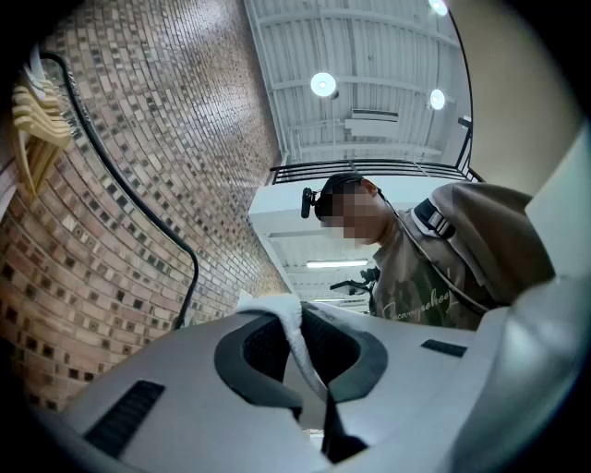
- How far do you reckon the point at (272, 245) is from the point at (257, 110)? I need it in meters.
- 2.729 m.
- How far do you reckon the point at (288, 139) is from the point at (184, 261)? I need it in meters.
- 4.352 m.
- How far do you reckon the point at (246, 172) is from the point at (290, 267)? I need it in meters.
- 2.714 m.
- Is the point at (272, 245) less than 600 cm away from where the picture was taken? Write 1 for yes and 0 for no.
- 1
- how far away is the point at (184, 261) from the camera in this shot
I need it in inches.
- 30.1 in.
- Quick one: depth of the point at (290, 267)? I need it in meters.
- 3.729 m.
